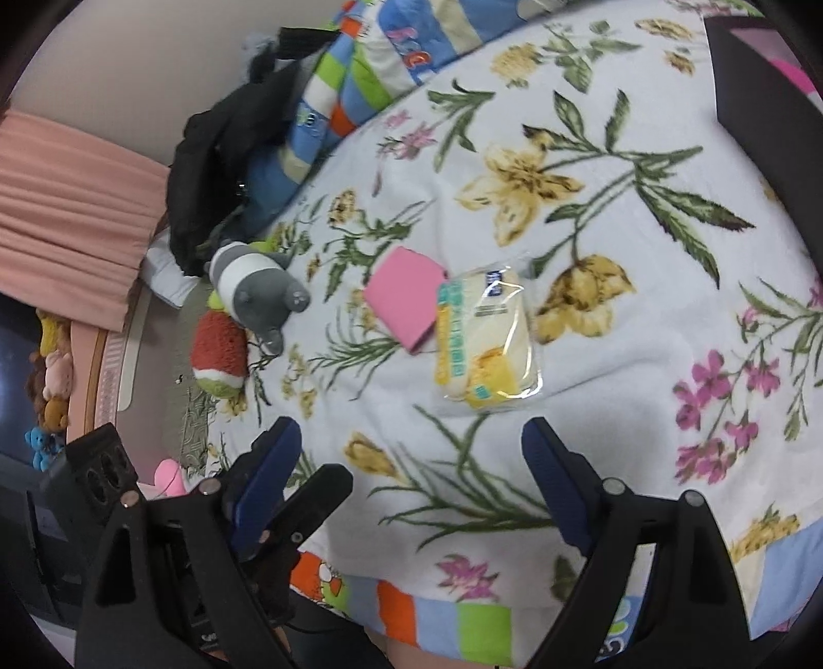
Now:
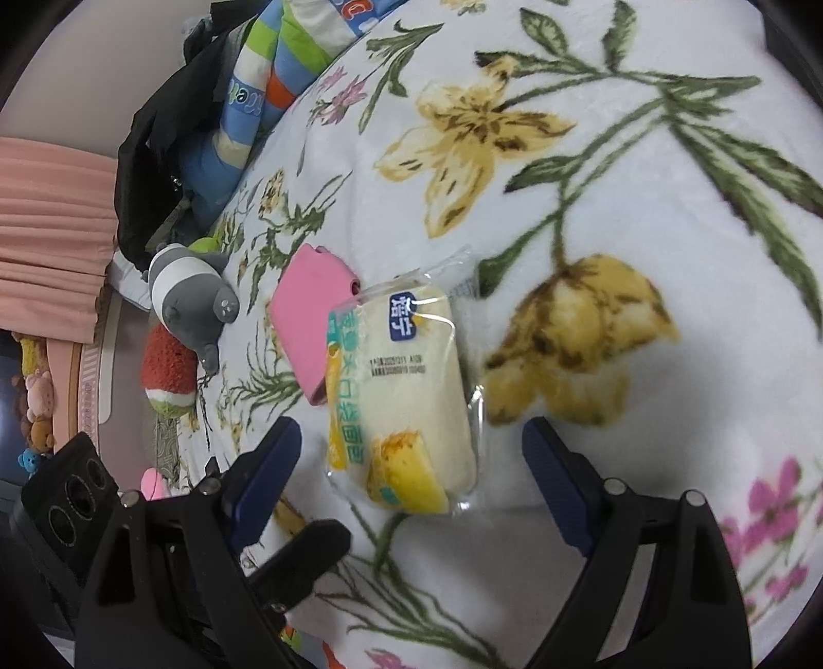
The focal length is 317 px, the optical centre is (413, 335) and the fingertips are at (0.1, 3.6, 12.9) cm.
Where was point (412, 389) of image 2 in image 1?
[500, 322]
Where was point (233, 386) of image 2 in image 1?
[311, 358]
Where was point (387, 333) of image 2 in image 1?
[485, 292]
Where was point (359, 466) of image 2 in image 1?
[461, 377]
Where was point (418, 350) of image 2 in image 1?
[504, 301]
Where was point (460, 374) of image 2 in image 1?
[525, 316]
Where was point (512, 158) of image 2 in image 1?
[549, 203]
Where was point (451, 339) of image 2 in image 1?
[521, 296]
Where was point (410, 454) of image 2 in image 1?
[499, 359]
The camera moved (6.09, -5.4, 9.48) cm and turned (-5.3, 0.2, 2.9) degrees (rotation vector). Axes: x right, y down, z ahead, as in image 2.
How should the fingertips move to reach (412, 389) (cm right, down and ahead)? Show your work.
Same point in image 1: (500, 322)
Lens distortion: small
With the camera's turn undone = (500, 322) rotated by (5.3, -0.2, -2.9) degrees = (498, 288)
Disparity in y = 288 - 389 = -101 px
Pixels from centre = 288 - 335 = -47 px
Depth = (focal length * move down - pixels from centre * move ahead) / disparity = (317 * (-5.4) - (-47) * 9.48) / (-101) = (-1711.8 - (-445.56)) / (-101) = -1266.24 / (-101) = 12.5 cm
Right of the camera = (x - centre x) * depth / focal length = (412 - 413) * 12.5 / 317 = 0.0 cm
Down from the camera = (y - centre y) * depth / focal length = (389 - 335) * 12.5 / 317 = 2.1 cm
Offset = (right, down, depth) - fingertips = (0.0, 2.1, 12.5) - (0.1, 3.6, 12.9) = (-0.1, -1.5, -0.4) cm
Between the fingers? maybe
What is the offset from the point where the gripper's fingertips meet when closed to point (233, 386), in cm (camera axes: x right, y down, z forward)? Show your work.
Same point in image 1: (311, 358)
Lens distortion: too large to triangulate
Depth ≈ 30.1 cm
Right of the camera ≈ -19.6 cm
Down from the camera ≈ 5.5 cm
Offset = (right, down, depth) - fingertips = (-19.6, 5.5, 30.1) - (0.1, 3.6, 12.9) = (-19.7, 1.9, 17.2) cm
Between the fingers? no
